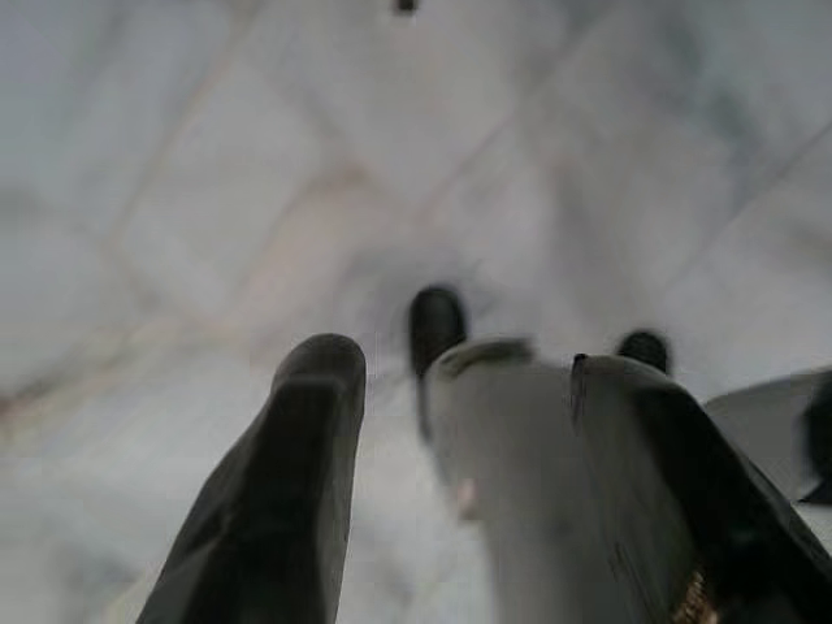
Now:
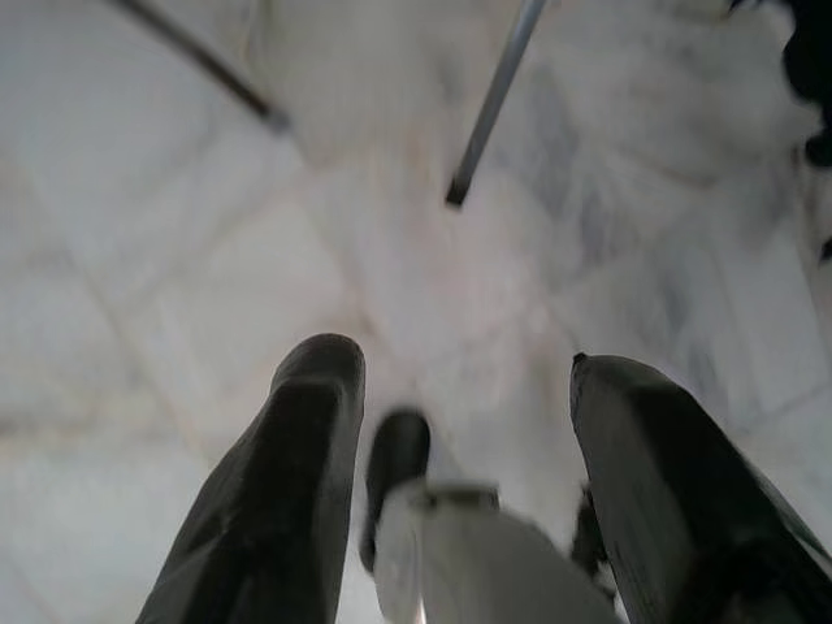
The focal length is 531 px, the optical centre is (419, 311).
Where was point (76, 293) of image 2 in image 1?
[59, 233]
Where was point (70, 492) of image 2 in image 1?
[133, 422]
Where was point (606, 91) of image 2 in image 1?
out of view
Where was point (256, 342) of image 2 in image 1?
[252, 226]
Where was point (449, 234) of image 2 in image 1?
[412, 48]
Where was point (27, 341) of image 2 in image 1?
[34, 295]
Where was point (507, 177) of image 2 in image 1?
out of view
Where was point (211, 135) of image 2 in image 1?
[125, 21]
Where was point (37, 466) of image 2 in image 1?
[93, 408]
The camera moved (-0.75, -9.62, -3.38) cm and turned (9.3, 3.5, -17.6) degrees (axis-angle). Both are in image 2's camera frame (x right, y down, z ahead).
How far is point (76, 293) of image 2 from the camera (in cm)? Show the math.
Match in image 1: (59, 233)
Lens distortion: small
Without the rotation = (59, 233) rotated by (-9.3, -3.5, 17.6) degrees = (50, 206)
Shift in y = 206 - 293 = -87 px
Pixels from centre = 206 - 311 = -105 px
Depth = (focal length * move down - pixels from centre * move ahead) / shift = (531 * (-9.62) - (-105) * (-3.38)) / (-87) = (-5108.22 - 354.9) / (-87) = -5463.12 / (-87) = 62.8 cm
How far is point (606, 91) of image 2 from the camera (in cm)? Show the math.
Match in image 1: out of view, so can't triangulate
Depth ~ 74.3 cm
